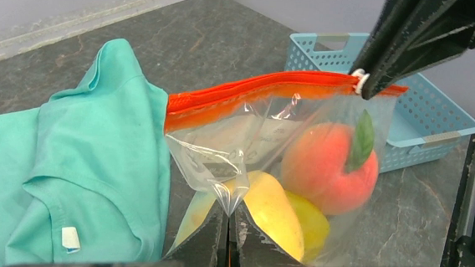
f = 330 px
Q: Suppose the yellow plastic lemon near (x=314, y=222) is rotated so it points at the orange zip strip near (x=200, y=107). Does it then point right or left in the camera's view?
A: left
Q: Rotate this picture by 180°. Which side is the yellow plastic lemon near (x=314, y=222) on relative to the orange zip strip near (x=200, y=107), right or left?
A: left
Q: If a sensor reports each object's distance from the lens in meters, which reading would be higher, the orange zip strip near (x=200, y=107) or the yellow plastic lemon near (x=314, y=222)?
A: the yellow plastic lemon
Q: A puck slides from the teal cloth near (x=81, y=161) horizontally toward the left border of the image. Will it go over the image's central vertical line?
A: no
